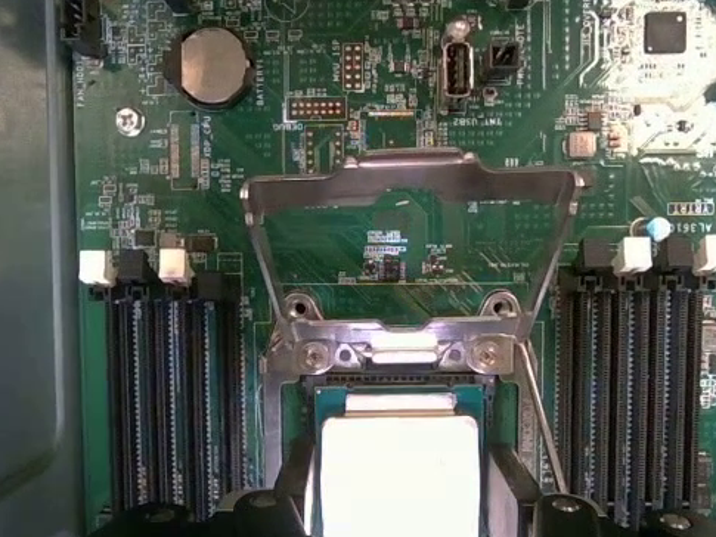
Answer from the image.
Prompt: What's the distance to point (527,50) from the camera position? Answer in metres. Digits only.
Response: 0.159

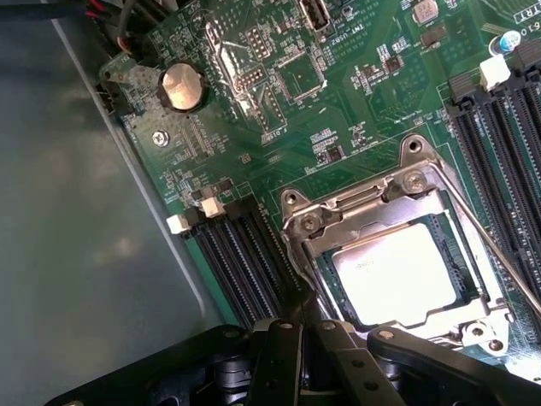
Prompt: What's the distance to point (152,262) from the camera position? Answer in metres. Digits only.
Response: 0.155

